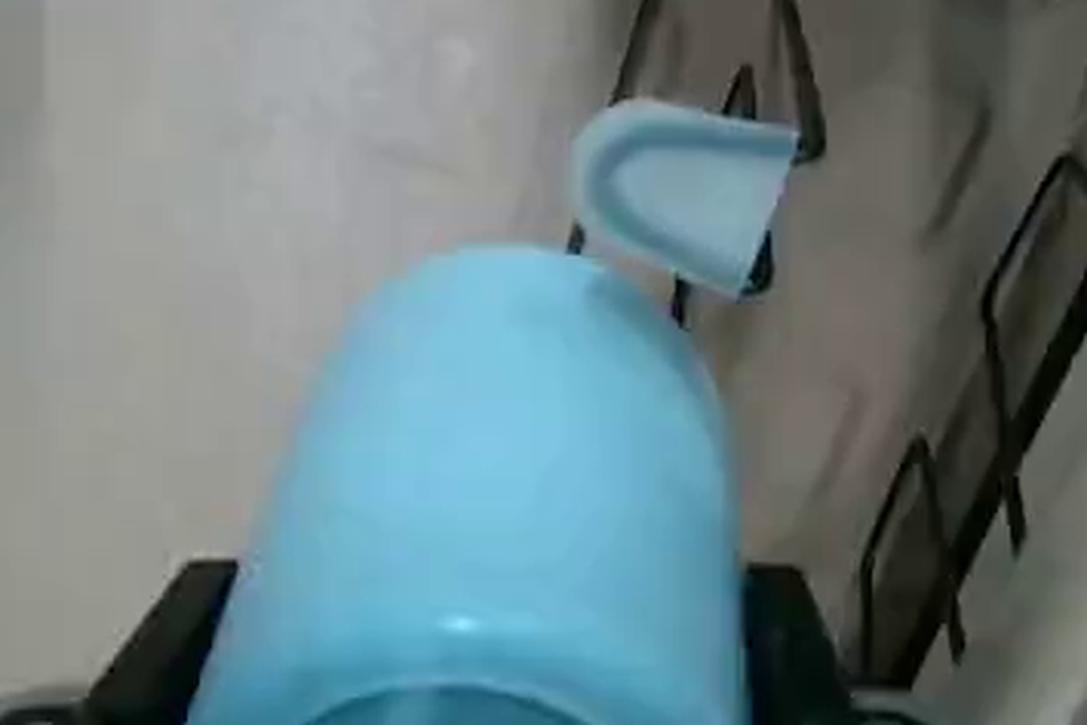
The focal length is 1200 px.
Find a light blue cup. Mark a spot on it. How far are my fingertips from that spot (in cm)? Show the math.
Where the fingertips would meet: at (498, 609), depth ≈ 15.6 cm
Light blue cup: at (471, 714), depth ≈ 11.1 cm
Ahead = object depth - fingertip depth = 11.1 - 15.6 = -4.5 cm
Right of the fingertips ≈ 0.0 cm
Down from the fingertips ≈ -0.5 cm
Straight-line distance = sqrt(ahead^2 + right^2 + down^2) = sqrt((-4.5)^2 + 0.0^2 + (-0.5)^2) = 4.5 cm
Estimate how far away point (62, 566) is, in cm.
36.6
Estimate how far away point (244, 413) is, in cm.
34.0
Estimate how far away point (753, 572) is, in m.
0.14
